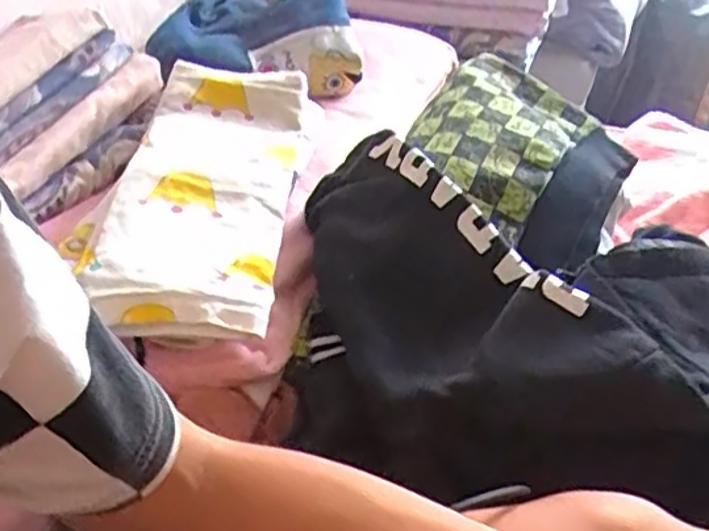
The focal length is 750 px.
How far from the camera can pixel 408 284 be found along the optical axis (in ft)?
1.739

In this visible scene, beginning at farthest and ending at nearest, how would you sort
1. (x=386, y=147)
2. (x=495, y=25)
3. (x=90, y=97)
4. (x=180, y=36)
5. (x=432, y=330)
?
(x=495, y=25), (x=180, y=36), (x=90, y=97), (x=386, y=147), (x=432, y=330)

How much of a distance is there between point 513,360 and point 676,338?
120 millimetres

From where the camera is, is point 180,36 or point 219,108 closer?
point 219,108

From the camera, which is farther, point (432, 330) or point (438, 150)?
point (438, 150)

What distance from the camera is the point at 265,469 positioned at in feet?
1.089

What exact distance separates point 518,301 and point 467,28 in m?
0.769

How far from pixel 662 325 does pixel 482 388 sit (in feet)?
0.438

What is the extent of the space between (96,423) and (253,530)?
83 mm

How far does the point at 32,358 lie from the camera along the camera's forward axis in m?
0.258

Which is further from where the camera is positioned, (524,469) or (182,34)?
(182,34)

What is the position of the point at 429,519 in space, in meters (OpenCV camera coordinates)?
(0.032, 0.109, 0.322)

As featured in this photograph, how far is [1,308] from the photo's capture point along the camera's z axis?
0.251 metres

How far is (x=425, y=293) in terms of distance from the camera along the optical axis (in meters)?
0.522

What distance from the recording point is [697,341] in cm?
50.5

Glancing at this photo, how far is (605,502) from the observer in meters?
0.391

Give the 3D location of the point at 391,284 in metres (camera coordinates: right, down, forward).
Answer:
(0.026, 0.014, 0.533)

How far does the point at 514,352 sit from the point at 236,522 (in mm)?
212

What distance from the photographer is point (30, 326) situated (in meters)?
0.255

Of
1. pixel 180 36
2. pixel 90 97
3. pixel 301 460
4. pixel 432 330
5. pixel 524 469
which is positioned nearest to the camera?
pixel 301 460

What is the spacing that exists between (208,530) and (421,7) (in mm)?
1045

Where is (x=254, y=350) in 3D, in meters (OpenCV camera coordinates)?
(-0.070, 0.059, 0.524)

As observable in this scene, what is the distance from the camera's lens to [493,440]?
455 mm
